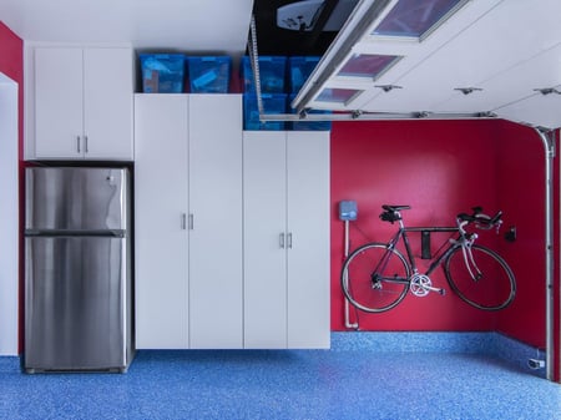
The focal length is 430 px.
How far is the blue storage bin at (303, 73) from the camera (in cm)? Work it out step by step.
Opposite edges: (294, 56), (294, 94)
Actual size ≈ 31.1 cm
Size in the image = 94 - 56 = 38 px
Depth = focal length * actual size / size in the image = 430 * 31.1 / 38 = 351.9 cm
